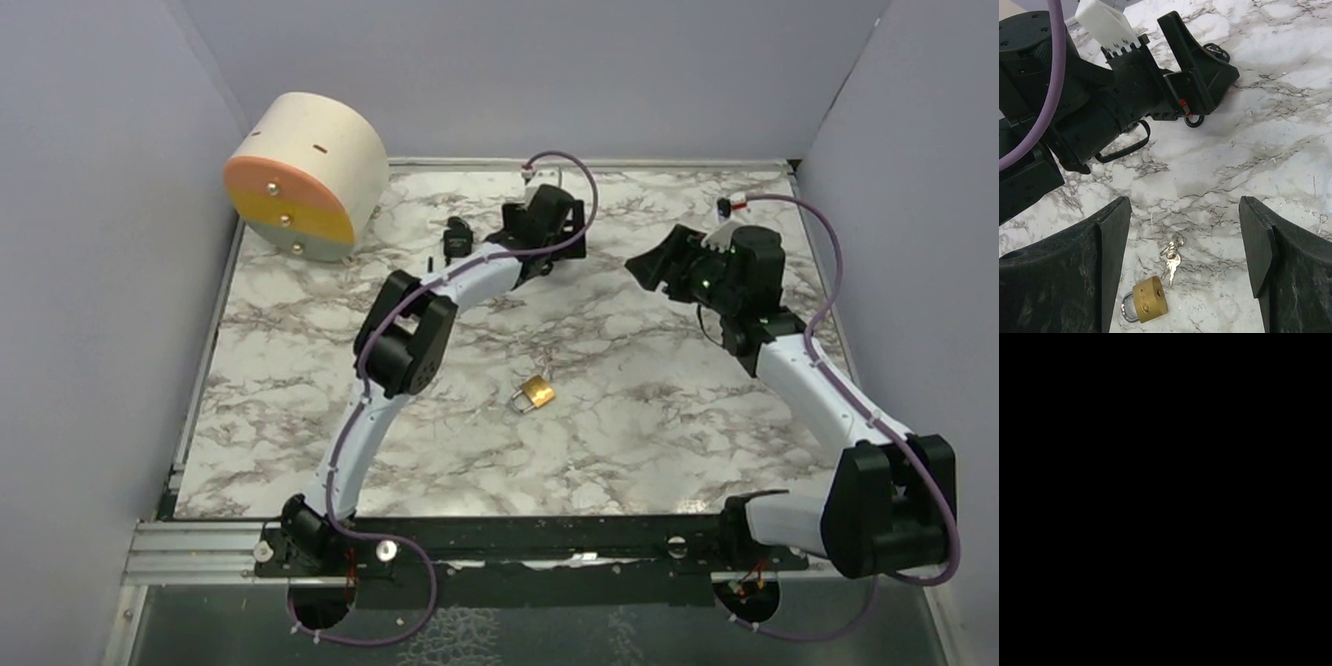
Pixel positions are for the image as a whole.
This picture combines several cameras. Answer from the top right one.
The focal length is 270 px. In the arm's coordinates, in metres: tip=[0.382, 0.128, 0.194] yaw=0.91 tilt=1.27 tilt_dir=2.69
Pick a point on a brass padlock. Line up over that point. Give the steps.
Brass padlock: at (1144, 299)
Spot straight below the gripper: (1282, 227)
Error right in the picture ≈ -0.183 m
Error up in the picture ≈ -0.079 m
Picture right, in the arm's axes = (cos(yaw), sin(yaw)) = (cos(0.91), sin(0.91)) = (0.614, 0.790)
Picture up, in the arm's axes = (-sin(yaw), cos(yaw)) = (-0.790, 0.614)
Move = error right × picture right + error up × picture up = -0.183 × (0.614, 0.790) + (-0.079) × (-0.790, 0.614) = (-0.050, -0.193) m
Goal = tip + move = (0.382, 0.128) + (-0.050, -0.193) = (0.332, -0.065) m
Length of the move = √((-0.050)² + (-0.193)²) = 0.199 m
Already lined up (within 0.02 m)? 0.199 ≥ 0.02, so no
